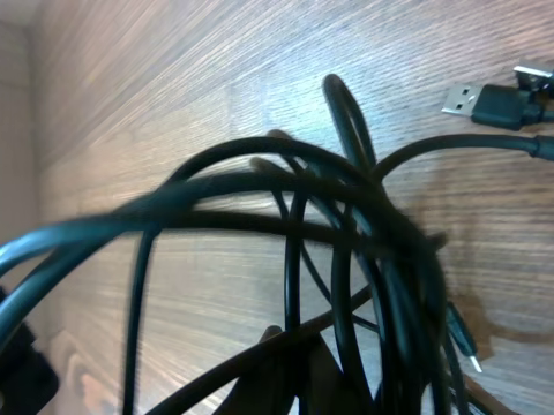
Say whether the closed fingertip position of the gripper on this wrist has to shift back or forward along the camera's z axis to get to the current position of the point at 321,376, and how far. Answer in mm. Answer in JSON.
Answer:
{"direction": "back", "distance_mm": 29}

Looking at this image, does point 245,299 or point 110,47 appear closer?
point 245,299

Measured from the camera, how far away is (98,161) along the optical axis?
46.8 centimetres

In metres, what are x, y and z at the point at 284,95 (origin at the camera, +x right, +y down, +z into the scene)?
(0.005, -0.068, 0.224)

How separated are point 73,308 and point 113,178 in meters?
0.28

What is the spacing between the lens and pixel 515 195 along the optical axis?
0.447 feet

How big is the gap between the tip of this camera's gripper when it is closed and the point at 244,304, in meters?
0.18

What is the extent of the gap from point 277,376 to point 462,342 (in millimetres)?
114

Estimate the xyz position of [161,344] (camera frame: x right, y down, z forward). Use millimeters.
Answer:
(-112, 133, 367)

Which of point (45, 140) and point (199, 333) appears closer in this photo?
point (199, 333)

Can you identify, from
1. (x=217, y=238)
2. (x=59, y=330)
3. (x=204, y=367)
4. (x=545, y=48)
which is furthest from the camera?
(x=59, y=330)

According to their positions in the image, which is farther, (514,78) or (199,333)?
(199,333)

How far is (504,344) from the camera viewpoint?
142 millimetres

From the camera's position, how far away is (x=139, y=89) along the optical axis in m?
0.37

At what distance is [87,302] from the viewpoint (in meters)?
0.53

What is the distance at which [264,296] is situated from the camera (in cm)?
24.8

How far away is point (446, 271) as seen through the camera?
15.8 cm

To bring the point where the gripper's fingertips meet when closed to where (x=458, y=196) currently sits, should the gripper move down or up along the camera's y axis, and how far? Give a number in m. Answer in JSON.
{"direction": "up", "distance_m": 0.039}

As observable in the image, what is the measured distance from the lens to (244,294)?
0.27 metres

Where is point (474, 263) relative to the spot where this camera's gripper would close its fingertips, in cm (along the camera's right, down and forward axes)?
(7.7, -1.2, 5.4)

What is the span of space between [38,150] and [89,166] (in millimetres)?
290

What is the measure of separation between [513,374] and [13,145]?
820 mm

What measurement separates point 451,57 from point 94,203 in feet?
1.51

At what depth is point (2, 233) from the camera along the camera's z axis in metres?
0.69

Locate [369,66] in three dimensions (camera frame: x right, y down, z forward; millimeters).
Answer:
(45, -69, 180)

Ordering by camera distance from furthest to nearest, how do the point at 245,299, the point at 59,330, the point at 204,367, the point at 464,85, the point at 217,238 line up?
the point at 59,330 → the point at 204,367 → the point at 217,238 → the point at 245,299 → the point at 464,85

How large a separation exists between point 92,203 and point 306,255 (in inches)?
14.75
